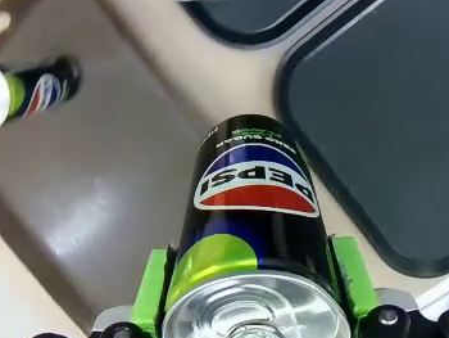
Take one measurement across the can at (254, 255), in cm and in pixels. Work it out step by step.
Physical size ≈ 4.7 cm
Opposite edges: (172, 275), (327, 239)
Size in pixels = √((327 - 172)² + (275 - 239)²) = 159 px
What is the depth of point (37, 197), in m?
0.485
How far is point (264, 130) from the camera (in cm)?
19.4
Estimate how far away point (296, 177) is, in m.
0.164
